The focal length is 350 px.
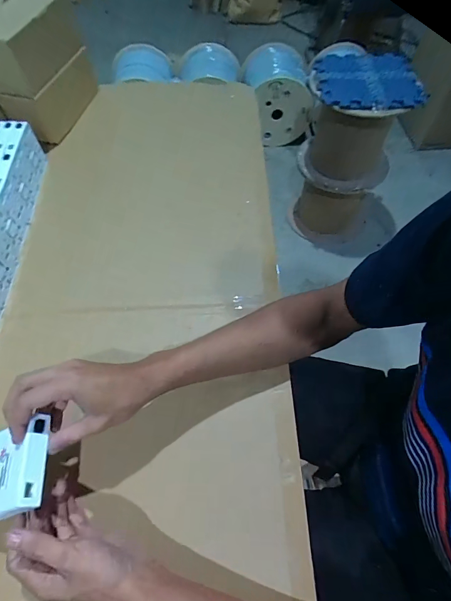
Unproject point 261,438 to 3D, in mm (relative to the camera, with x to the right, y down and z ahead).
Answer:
(46, 176, 448)

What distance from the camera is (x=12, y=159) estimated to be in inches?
23.75

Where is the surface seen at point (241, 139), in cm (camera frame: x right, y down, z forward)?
(4.7, -47.3, 103.4)

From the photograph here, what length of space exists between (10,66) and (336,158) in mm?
1144

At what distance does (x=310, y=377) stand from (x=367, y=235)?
120.0 cm

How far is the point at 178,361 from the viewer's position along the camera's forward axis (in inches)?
15.58

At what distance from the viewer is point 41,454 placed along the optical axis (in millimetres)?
350

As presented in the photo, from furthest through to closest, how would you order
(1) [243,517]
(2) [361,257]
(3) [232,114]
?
1. (2) [361,257]
2. (3) [232,114]
3. (1) [243,517]

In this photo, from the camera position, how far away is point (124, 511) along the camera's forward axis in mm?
404

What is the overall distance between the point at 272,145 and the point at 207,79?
0.563 meters

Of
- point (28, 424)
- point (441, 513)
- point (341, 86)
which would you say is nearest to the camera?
point (441, 513)

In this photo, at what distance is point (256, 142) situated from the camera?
108.6cm

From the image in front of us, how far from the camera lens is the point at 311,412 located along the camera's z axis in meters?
0.546

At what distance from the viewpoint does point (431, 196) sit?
1.799 metres

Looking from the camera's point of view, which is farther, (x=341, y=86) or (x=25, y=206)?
(x=341, y=86)

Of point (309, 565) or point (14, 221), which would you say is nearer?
point (309, 565)

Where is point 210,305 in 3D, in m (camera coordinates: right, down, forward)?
(-0.023, 0.007, 0.541)

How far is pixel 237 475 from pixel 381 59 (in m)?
1.269

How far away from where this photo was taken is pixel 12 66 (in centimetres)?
64.2

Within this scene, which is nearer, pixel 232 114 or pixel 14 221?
pixel 14 221

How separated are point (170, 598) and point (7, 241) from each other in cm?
54.2

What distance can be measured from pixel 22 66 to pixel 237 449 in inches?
29.76

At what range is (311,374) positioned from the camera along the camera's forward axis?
0.569 m
